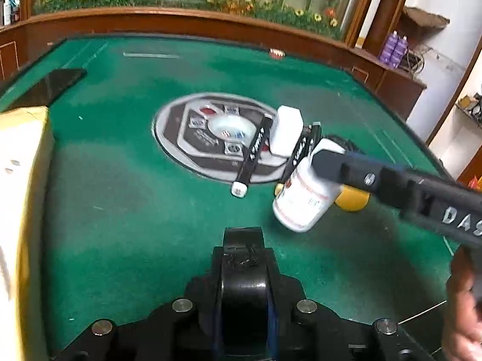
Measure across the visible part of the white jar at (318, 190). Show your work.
True size ≈ 3.6 cm
Edges: (292, 173), (334, 201)
Apparent size = √((334 - 292)² + (201 - 173)²) = 50 px
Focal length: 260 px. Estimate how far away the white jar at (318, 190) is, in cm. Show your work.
Distance = focal length · true size / apparent size = 260 · 3.6 / 50 = 18.7 cm
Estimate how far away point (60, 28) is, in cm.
88.5
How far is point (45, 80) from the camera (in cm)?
31.7
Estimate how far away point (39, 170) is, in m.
0.17
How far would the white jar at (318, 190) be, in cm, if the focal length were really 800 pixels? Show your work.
Distance = focal length · true size / apparent size = 800 · 3.6 / 50 = 57.6 cm
